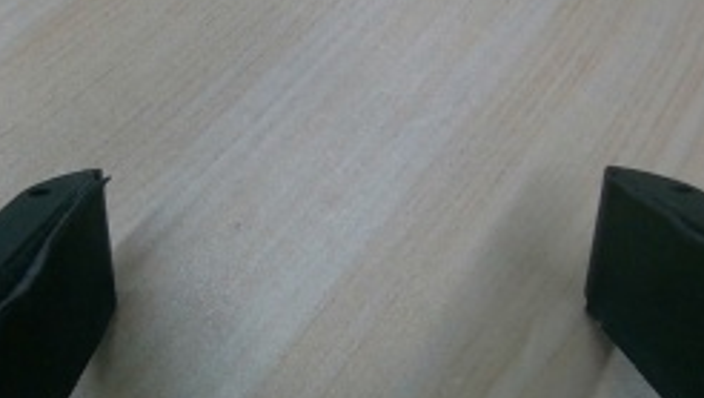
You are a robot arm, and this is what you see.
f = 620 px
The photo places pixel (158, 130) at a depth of 0.130 m.
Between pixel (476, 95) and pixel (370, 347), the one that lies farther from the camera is pixel (476, 95).
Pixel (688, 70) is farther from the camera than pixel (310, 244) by 0.024 m.
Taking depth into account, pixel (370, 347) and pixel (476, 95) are 0.060 m apart.
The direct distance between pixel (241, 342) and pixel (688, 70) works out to 0.116 m.
